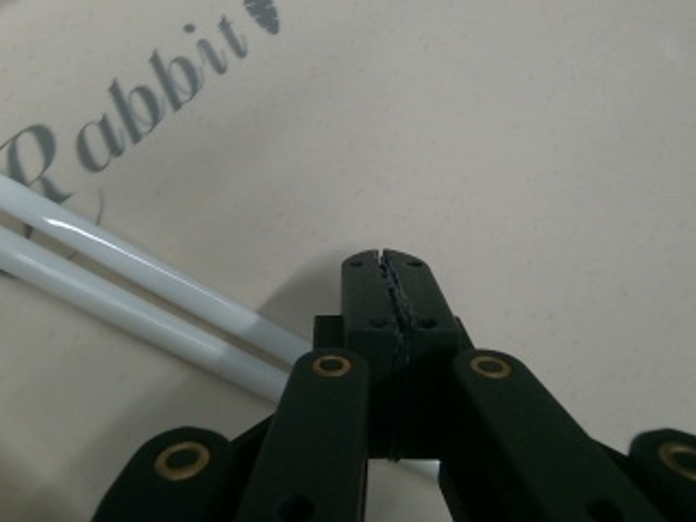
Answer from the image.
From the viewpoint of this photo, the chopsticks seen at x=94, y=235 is 0.112 m away.
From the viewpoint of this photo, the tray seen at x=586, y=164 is 0.145 m away.
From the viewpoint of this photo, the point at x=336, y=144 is 0.131 m away.
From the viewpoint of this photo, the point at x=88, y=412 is 0.101 m away.
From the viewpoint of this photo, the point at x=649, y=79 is 0.161 m away.
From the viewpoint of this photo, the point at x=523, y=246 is 0.133 m away.
